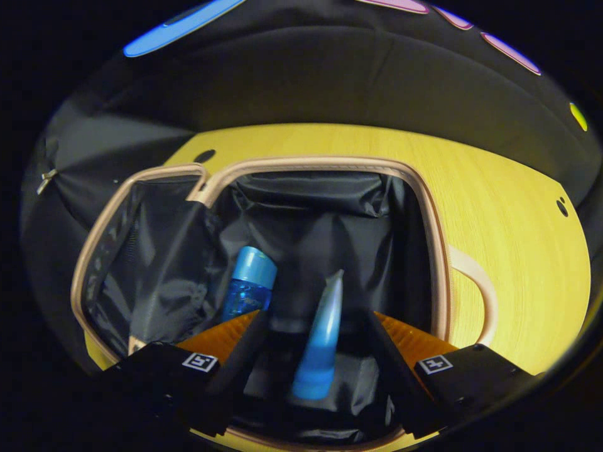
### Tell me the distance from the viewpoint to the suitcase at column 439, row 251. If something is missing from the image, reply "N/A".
The suitcase at column 439, row 251 sits about 12.1 cm away.

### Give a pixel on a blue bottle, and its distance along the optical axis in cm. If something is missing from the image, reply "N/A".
column 247, row 285, 16.8 cm

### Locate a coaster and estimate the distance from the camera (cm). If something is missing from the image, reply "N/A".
N/A

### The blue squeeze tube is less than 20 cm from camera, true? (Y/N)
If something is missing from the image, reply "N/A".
Y.

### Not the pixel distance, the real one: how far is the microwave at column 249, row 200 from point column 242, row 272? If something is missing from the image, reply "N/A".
N/A

